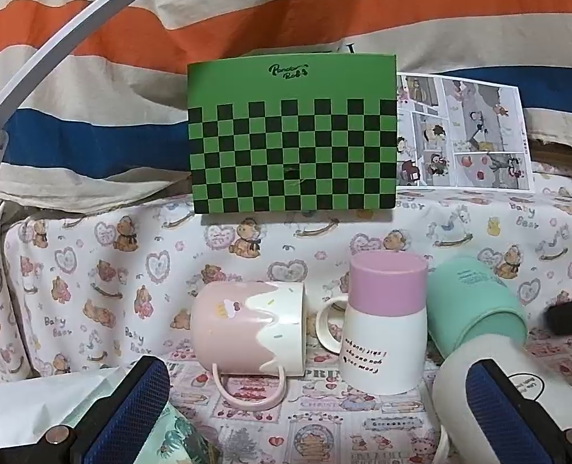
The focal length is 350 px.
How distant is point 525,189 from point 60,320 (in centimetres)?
62.1

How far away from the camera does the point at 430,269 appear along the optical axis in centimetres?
32.1

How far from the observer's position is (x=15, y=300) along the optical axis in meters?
0.36

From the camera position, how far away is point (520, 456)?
0.189 ft

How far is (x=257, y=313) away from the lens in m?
0.27

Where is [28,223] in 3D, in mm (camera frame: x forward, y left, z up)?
(350, 317, 16)

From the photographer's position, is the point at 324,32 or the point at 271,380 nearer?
the point at 271,380

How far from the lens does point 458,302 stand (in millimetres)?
263

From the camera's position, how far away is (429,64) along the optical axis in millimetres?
402

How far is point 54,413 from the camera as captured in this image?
14.8 centimetres

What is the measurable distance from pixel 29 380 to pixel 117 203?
221mm

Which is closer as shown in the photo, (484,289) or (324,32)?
(484,289)

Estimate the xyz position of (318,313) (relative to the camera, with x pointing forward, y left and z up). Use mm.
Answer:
(330, -31, -78)

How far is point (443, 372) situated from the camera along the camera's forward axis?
20.3 cm

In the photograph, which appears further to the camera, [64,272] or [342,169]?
[64,272]

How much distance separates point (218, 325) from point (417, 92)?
36.0 cm

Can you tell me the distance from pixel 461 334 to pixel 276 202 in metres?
0.19

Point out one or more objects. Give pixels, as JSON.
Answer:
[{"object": "white cup", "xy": [458, 391]}]
